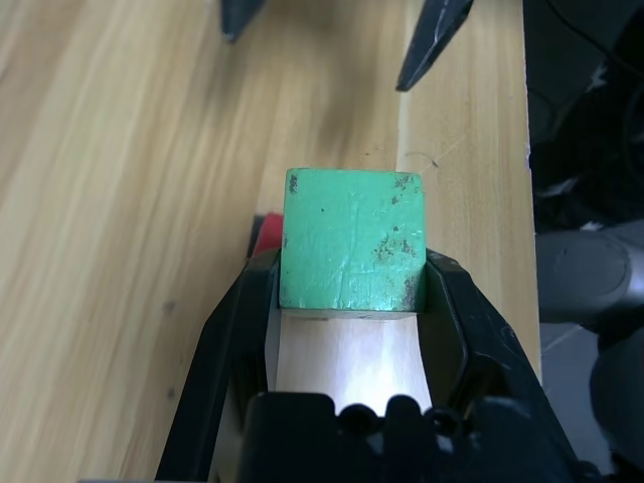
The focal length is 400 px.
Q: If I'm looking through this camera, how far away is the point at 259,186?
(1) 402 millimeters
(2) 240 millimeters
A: 2
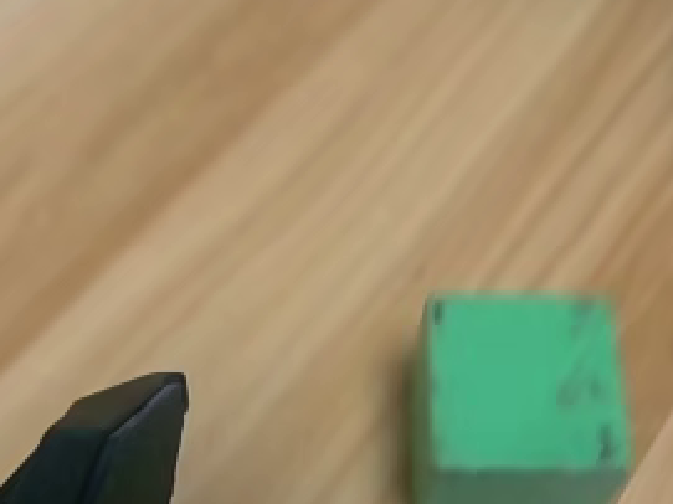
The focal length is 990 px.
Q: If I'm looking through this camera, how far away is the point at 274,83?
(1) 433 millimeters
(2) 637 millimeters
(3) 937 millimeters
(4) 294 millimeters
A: 4
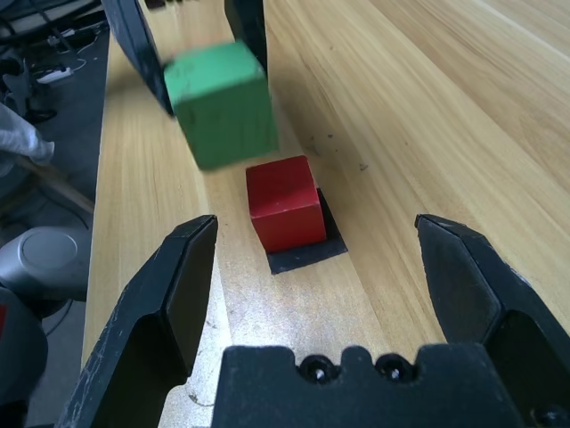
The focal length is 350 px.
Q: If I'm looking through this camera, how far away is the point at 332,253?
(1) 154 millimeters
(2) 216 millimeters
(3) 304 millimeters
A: 2
